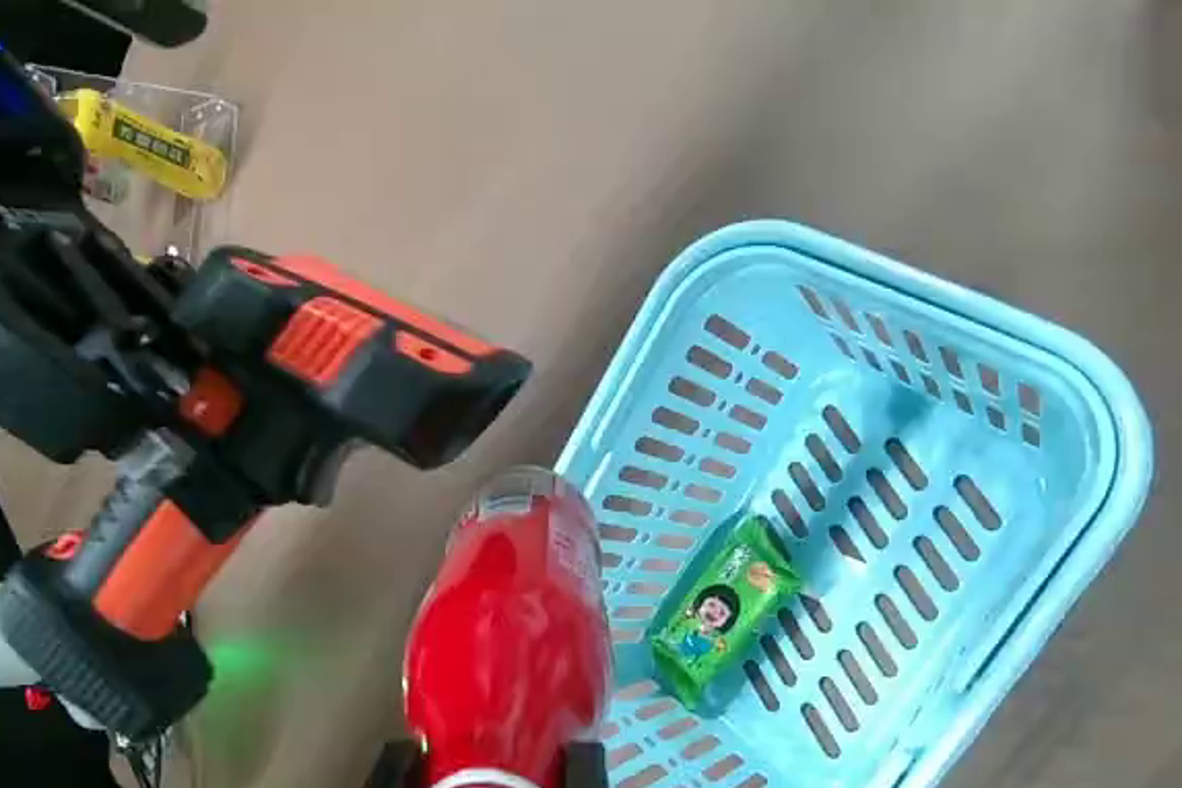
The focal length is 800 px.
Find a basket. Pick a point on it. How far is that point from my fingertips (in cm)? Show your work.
Where the fingertips would meet: at (495, 778), depth ≈ 15.6 cm
Basket: at (1034, 395), depth ≈ 34.6 cm
Forward = object depth - fingertip depth = 34.6 - 15.6 = 19.0 cm
Right of the fingertips ≈ 22.5 cm
Down from the fingertips ≈ -10.0 cm
Distance = √(forward² + right² + down²) = √(19.0² + 22.5² + (-10.0)²) = 31.1 cm
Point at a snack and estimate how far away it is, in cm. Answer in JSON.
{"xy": [723, 615], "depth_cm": 52.9}
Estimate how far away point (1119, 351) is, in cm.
44.4
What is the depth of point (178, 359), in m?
0.27
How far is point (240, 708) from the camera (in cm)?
88.0
